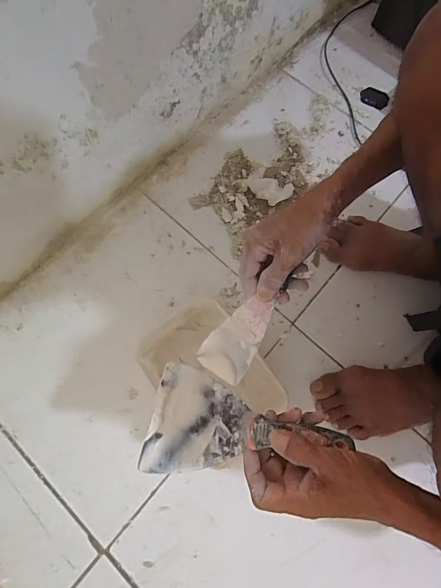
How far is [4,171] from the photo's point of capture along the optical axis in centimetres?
41.4

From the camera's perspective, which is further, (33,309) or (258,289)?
(33,309)

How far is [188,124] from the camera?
60.7 cm

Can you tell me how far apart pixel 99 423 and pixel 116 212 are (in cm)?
34.6

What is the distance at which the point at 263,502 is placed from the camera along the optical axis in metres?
0.331

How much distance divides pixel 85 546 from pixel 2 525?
12.1cm

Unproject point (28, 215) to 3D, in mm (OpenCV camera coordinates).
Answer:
(-269, -121, 491)

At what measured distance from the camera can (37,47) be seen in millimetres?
331

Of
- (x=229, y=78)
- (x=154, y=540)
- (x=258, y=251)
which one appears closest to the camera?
(x=258, y=251)

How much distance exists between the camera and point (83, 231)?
2.009ft

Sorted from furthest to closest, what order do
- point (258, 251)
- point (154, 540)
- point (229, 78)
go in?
point (229, 78) > point (154, 540) > point (258, 251)

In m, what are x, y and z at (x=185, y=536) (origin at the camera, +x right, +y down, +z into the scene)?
(-0.043, 0.318, 0.518)

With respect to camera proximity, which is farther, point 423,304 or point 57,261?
point 57,261

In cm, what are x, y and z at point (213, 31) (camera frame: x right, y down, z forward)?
(-1.0, -40.8, 47.0)

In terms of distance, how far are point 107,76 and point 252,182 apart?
269mm

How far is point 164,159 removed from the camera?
0.627 m

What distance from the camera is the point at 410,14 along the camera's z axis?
1.818ft

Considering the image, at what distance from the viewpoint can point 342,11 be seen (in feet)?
2.144

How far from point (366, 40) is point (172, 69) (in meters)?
0.485

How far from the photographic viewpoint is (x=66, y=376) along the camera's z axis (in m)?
0.565

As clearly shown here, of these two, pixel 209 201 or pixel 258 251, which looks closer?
pixel 258 251

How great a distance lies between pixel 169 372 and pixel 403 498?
239mm

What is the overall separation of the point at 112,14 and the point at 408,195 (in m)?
0.538
